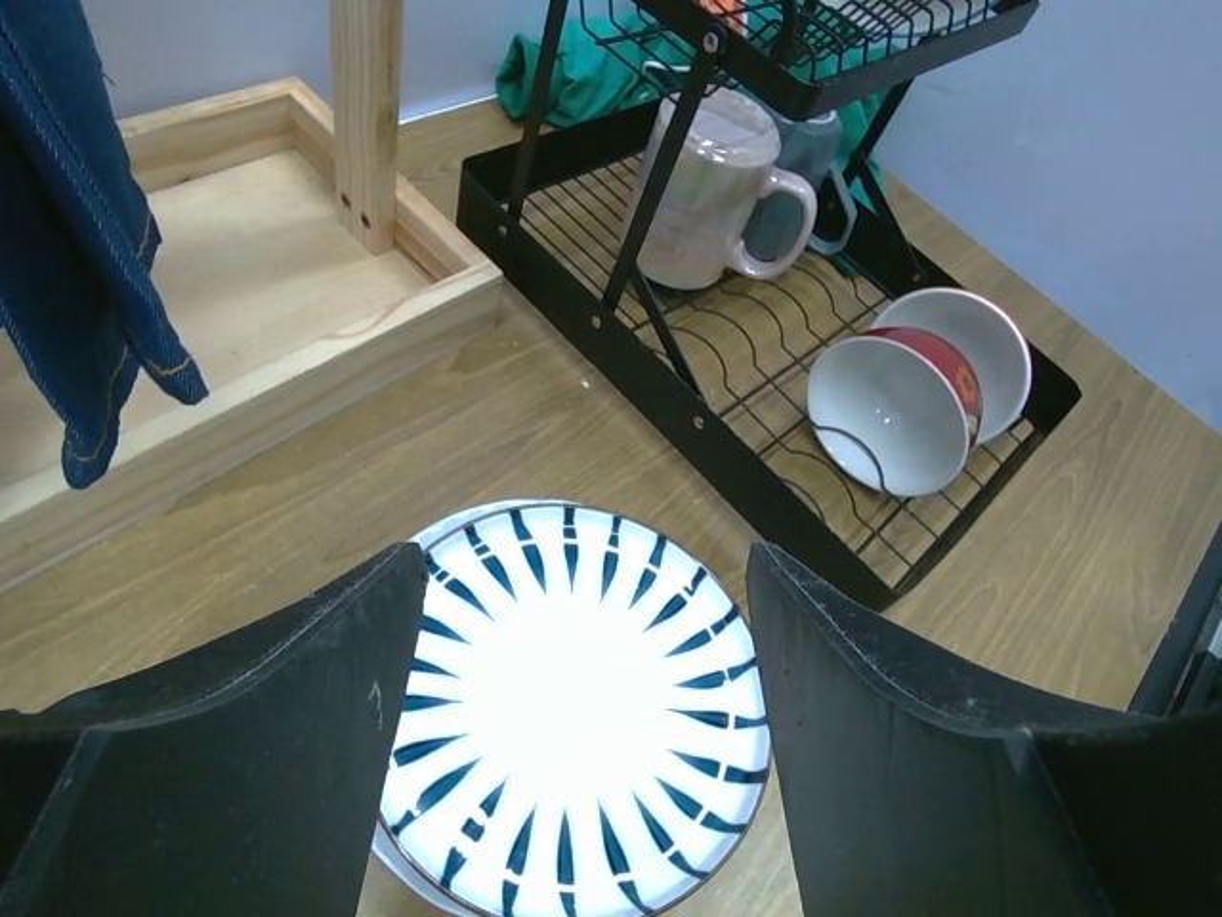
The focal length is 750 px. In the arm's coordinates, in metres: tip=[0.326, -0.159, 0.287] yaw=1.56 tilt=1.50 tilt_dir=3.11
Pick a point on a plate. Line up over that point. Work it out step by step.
Plate: pixel (579, 759)
Spot straight below the gripper: (478, 802)
Offset right in the picture ≈ 0.046 m
Offset up in the picture ≈ 0.021 m
Picture right, in the arm's axes = (cos(yaw), sin(yaw)) = (cos(1.56), sin(1.56)) = (0.011, 1.000)
Picture up, in the arm's axes = (-sin(yaw), cos(yaw)) = (-1.000, 0.011)
Move = offset right * picture right + offset up * picture up = 0.046 * (0.011, 1.000) + 0.021 * (-1.000, 0.011) = (-0.020, 0.046) m
New position = tip + move = (0.326, -0.159) + (-0.020, 0.046) = (0.306, -0.113) m
Distance to move = sqrt((-0.020)^2 + 0.046^2) = 0.050 m
Lined up before the move (within 0.02 m)? 0.050 >= 0.02, so no
